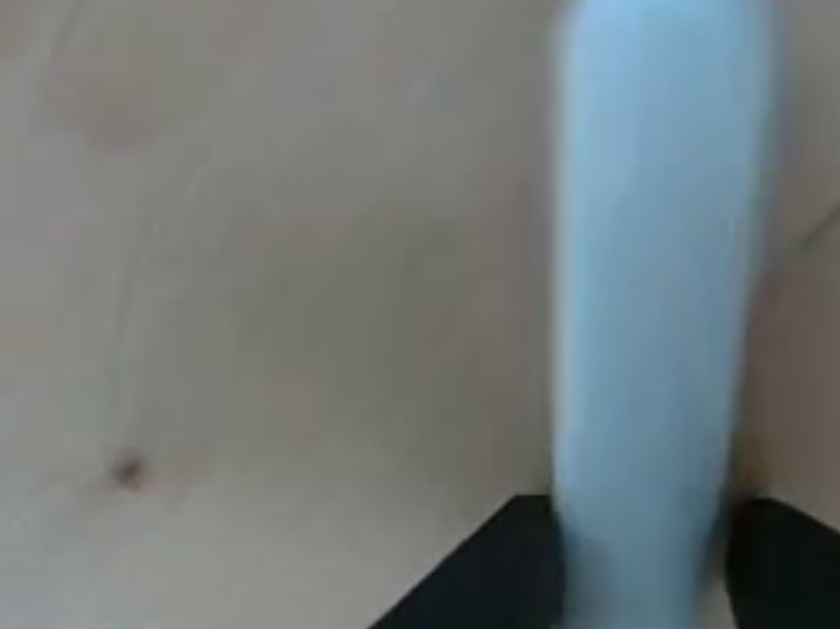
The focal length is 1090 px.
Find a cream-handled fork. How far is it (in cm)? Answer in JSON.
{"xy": [654, 309], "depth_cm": 9.6}
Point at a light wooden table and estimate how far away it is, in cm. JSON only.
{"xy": [35, 239], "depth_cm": 11.1}
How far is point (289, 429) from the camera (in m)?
0.113
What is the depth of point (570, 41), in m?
0.095
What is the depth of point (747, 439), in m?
0.108
